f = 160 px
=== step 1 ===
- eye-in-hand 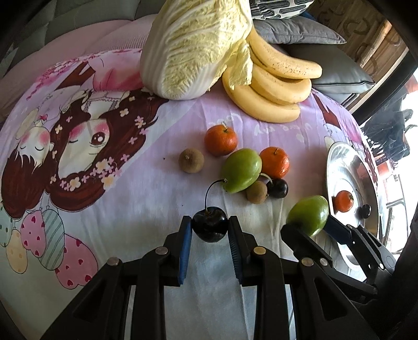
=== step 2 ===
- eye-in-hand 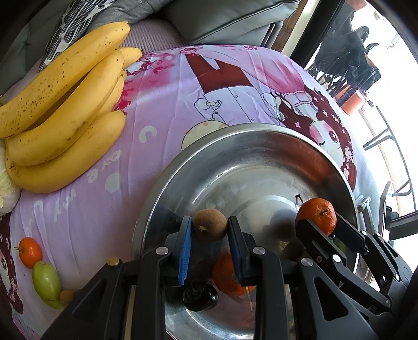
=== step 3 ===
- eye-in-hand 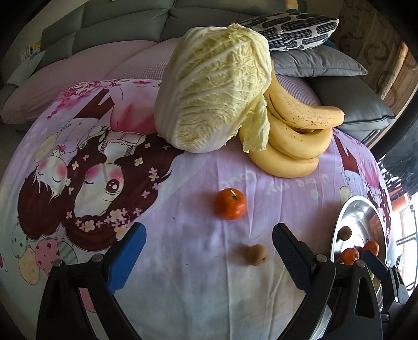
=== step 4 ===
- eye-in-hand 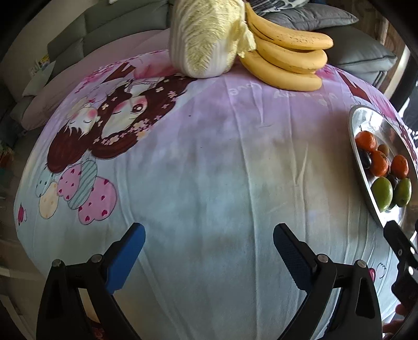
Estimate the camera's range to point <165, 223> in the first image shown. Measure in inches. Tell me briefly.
I'd say 5.9 inches.
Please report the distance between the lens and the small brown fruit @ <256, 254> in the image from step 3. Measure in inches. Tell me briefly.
It's roughly 6.2 inches from the lens.
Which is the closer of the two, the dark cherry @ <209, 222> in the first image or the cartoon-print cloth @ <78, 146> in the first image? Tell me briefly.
That's the dark cherry.
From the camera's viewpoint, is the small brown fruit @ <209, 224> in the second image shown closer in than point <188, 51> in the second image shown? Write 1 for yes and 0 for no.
1
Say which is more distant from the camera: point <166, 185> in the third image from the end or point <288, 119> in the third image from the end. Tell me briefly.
Point <288, 119> in the third image from the end is further away.
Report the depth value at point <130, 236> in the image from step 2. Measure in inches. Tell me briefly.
I'd say 4.7 inches.
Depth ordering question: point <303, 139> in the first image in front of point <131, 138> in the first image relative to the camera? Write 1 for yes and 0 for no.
0
